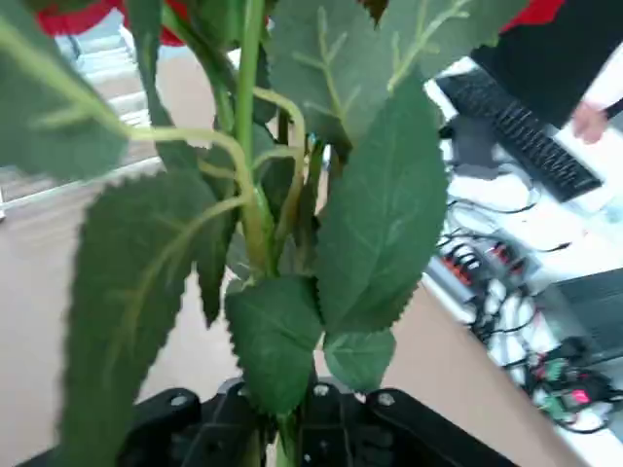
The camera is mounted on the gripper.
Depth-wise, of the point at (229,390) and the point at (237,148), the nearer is the point at (237,148).
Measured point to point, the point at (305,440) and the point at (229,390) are 3.8 cm apart.
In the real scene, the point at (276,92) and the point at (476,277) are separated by 58.3 cm, point to point.
